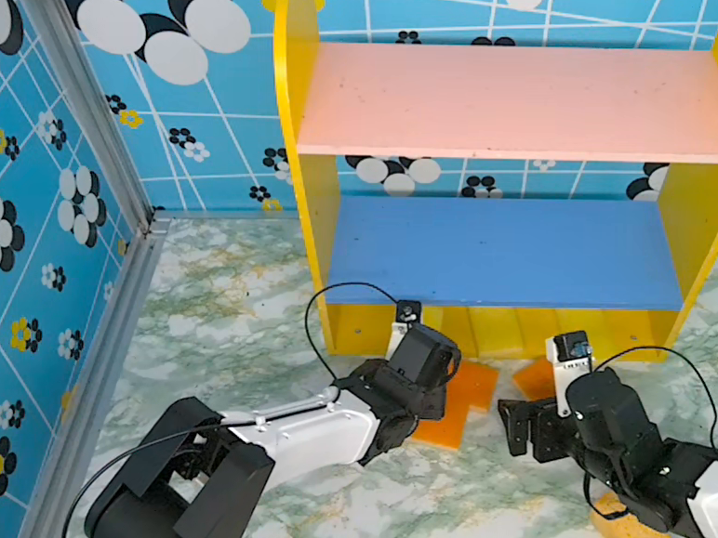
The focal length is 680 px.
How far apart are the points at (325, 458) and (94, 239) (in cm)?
72.2
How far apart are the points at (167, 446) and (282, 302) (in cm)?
62.5
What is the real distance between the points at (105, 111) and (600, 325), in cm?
85.0
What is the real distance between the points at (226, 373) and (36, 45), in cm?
53.3
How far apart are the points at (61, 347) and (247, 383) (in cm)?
28.7
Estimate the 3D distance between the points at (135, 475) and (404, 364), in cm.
30.8
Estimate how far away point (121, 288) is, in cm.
119.0
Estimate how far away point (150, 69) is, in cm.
104.7
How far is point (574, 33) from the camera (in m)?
0.998
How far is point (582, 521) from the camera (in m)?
0.881
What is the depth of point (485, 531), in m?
0.883
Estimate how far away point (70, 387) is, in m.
1.052
